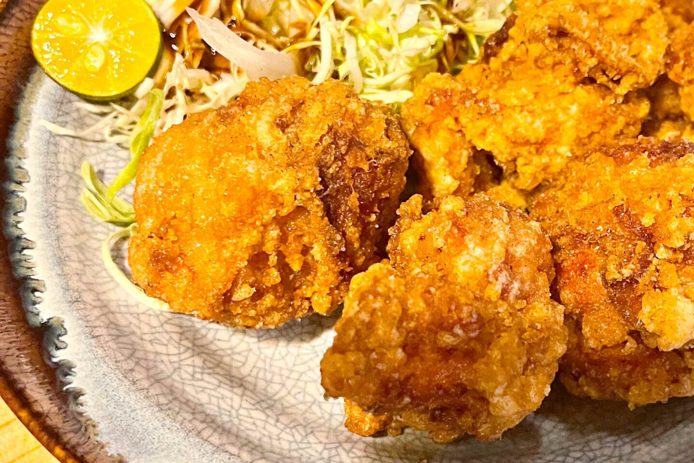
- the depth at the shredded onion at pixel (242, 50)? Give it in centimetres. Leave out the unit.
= 25.5
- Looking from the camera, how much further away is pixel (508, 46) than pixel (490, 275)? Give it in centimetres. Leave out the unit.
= 3.8
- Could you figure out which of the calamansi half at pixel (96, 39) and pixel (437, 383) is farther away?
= calamansi half at pixel (96, 39)
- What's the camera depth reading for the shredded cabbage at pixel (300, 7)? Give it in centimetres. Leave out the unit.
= 27.2
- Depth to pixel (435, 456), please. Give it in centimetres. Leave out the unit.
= 21.1
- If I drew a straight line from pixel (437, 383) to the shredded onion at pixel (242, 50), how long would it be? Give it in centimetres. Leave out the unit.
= 10.5
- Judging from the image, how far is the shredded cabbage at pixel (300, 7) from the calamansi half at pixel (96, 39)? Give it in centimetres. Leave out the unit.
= 5.2
